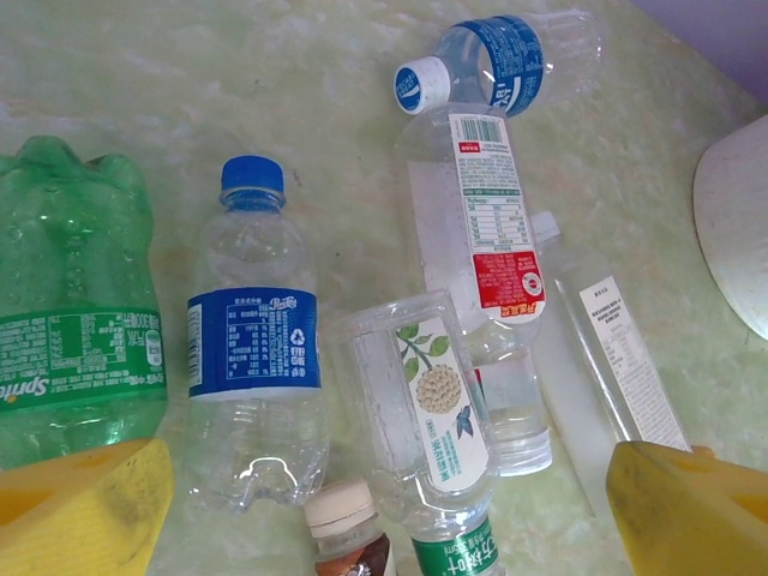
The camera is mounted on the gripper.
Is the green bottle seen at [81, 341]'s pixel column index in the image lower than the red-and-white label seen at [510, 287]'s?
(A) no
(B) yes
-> B
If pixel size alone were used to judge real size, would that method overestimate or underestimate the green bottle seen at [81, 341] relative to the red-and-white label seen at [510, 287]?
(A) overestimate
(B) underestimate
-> A
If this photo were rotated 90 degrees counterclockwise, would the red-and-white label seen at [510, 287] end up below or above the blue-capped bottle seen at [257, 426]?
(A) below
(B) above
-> B
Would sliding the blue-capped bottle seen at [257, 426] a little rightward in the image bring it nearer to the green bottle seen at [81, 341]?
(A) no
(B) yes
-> A
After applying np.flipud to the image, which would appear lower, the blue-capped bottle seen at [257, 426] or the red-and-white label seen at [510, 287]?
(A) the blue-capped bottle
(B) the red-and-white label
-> B
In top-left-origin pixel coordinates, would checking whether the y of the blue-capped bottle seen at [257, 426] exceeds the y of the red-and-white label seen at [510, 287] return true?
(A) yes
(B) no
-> A
